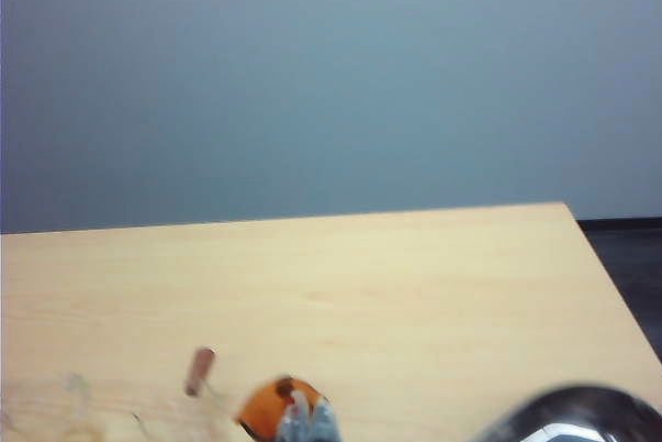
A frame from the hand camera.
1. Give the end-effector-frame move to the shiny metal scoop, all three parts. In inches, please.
It's 7 inches to the right, 10 inches down and 7 inches forward.
